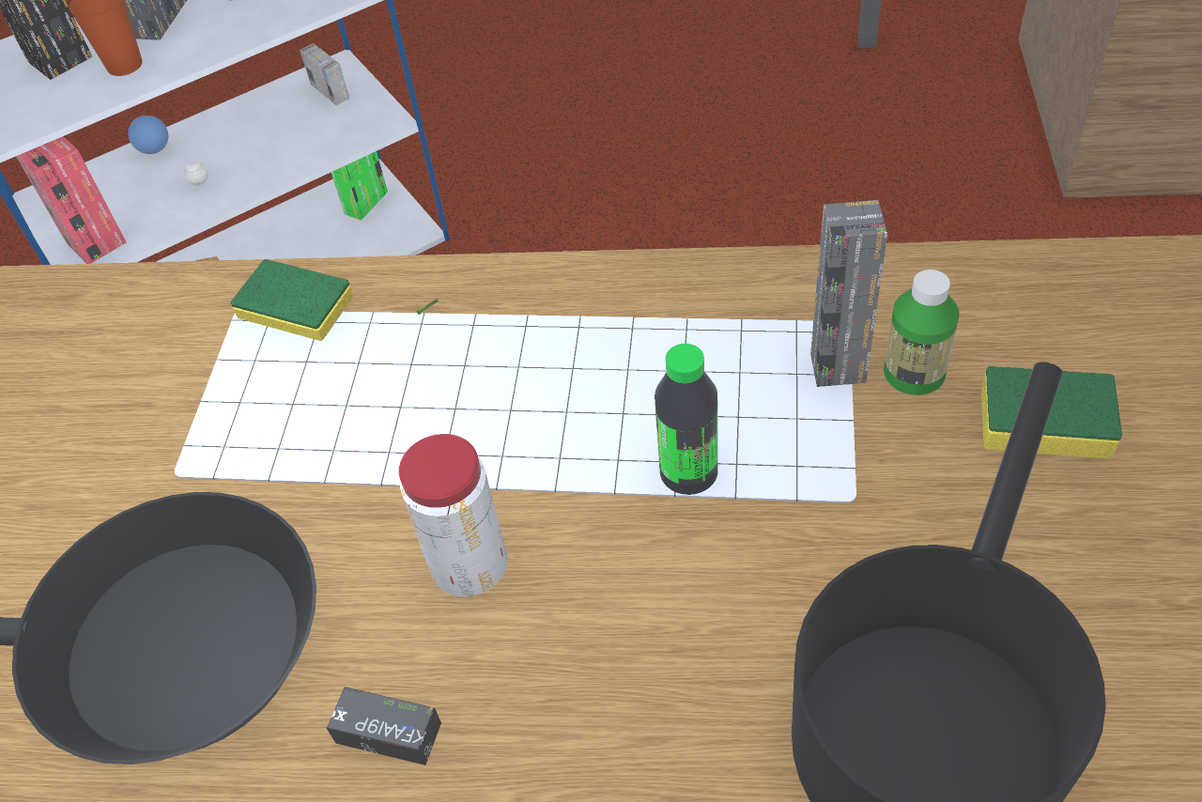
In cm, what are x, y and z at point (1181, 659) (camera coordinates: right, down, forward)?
(44.0, 19.6, 92.2)

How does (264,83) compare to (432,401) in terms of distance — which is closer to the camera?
(432,401)

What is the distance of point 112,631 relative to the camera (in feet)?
3.297

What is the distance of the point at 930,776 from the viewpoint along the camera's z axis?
2.878ft

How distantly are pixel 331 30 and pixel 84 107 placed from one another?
3.626ft

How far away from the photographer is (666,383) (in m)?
0.961

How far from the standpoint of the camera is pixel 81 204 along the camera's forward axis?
6.204 feet

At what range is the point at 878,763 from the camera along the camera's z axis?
886mm

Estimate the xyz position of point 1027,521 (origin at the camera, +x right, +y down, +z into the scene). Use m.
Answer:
(0.353, 0.100, 1.007)

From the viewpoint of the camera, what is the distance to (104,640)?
1.000 meters

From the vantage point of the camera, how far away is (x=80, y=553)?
1014mm

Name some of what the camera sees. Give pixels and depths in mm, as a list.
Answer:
- pot (948, 665): 929 mm
- bottle (686, 423): 968 mm

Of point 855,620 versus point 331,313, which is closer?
point 855,620

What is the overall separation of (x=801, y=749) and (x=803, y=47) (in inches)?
81.20

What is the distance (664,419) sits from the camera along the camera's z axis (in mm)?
977

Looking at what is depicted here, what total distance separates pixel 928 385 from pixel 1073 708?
334 mm

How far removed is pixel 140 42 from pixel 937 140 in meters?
1.471

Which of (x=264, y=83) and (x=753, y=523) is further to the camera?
(x=264, y=83)
